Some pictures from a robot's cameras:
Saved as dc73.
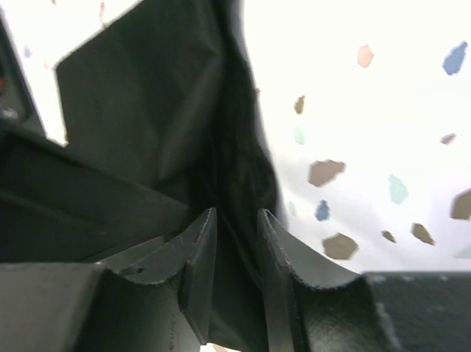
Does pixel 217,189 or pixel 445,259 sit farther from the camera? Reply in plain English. I think pixel 217,189.
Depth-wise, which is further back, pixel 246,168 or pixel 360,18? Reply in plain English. Pixel 246,168 is the farther one.
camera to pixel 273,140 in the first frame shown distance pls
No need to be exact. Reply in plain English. Estimated at 161 mm.
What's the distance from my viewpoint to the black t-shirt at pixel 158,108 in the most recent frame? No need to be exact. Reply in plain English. 172 mm.
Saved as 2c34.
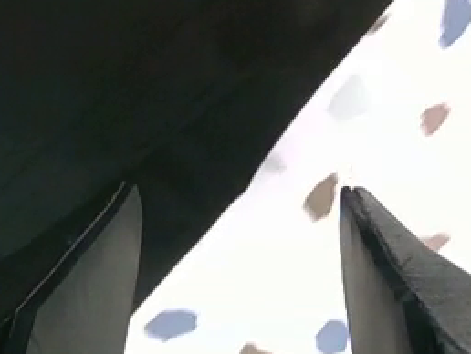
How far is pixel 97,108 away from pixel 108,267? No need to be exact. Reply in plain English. The distance is about 64 mm.
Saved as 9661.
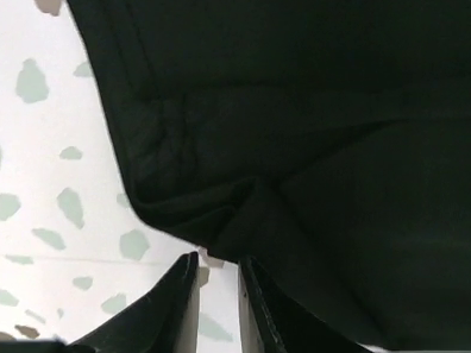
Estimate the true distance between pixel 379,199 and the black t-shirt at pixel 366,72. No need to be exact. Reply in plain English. Approximately 38 mm.
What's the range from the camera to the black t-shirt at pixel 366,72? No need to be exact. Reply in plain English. About 128 mm from the camera.
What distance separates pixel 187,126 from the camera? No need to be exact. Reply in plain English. 143 mm.
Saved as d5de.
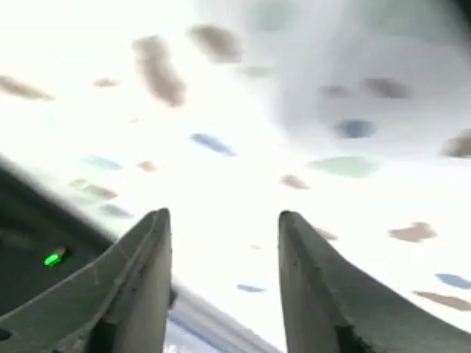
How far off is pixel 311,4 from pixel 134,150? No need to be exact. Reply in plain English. About 105 mm apart.
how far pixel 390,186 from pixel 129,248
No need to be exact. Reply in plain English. approx 88 mm
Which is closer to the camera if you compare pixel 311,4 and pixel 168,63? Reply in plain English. Pixel 311,4 is the nearer one.
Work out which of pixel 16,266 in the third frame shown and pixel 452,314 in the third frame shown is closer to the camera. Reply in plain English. I'd say pixel 452,314 in the third frame shown.
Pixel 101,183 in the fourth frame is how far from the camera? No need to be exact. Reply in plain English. 246 mm or so.
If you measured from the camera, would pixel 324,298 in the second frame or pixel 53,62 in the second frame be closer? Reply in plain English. Going with pixel 53,62 in the second frame.
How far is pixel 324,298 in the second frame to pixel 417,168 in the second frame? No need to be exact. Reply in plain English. I'd say 50 mm.
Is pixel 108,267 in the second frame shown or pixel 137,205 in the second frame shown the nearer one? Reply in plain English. Pixel 108,267 in the second frame shown sits closer.
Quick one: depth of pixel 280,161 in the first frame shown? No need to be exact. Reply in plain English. Its depth is about 163 mm.
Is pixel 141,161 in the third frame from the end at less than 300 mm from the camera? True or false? true
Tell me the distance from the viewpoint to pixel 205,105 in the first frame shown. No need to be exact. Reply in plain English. The depth is 164 mm.
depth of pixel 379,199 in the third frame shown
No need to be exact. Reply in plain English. Maybe 142 mm.
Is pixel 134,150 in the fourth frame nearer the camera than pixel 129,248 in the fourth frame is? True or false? false
